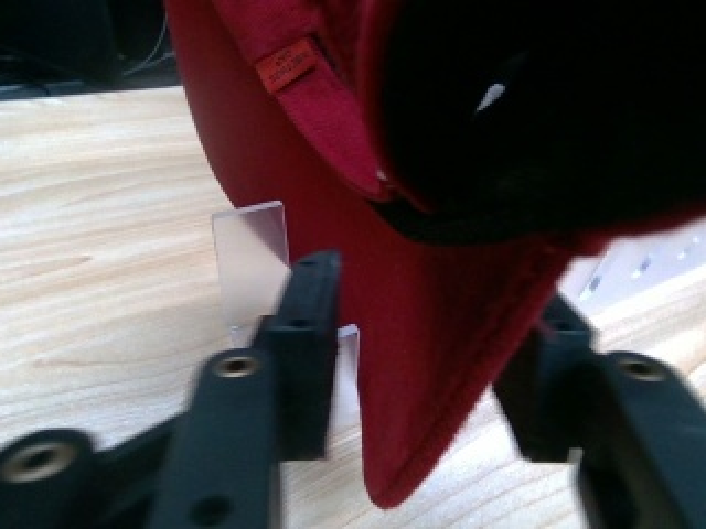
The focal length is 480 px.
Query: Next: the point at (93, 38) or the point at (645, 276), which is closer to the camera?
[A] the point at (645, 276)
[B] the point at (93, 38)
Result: A
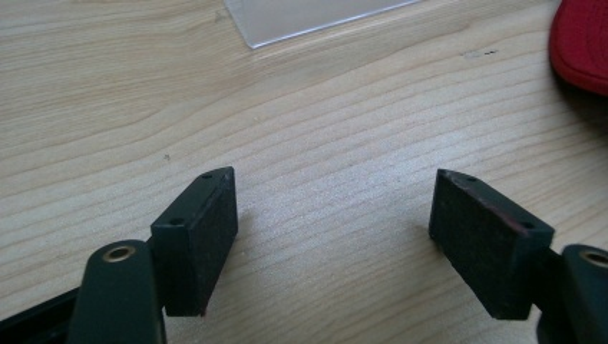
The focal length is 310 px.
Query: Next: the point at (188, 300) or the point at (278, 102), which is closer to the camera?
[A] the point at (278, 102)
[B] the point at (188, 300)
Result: B
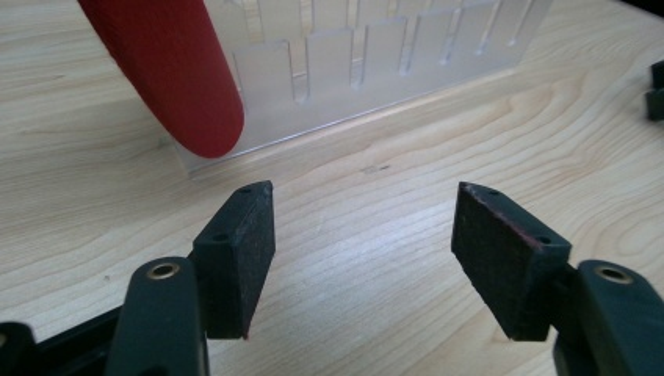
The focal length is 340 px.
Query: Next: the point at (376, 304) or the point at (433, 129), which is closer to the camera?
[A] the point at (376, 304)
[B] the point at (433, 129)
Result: A
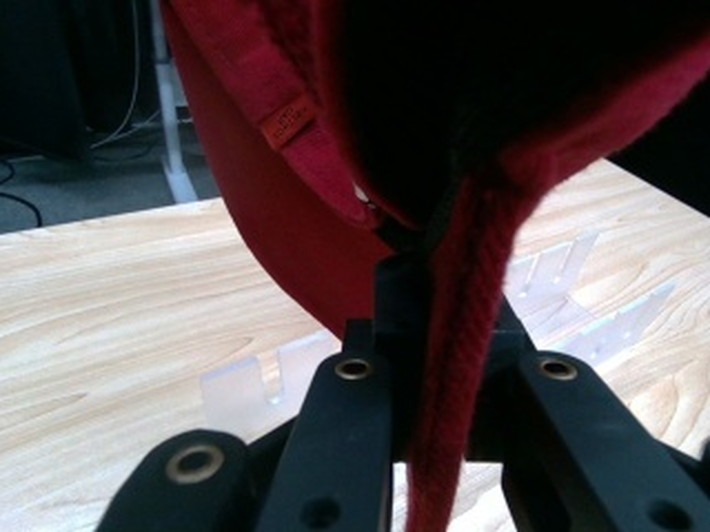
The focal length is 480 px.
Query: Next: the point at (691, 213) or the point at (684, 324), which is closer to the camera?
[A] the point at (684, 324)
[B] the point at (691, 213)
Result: A
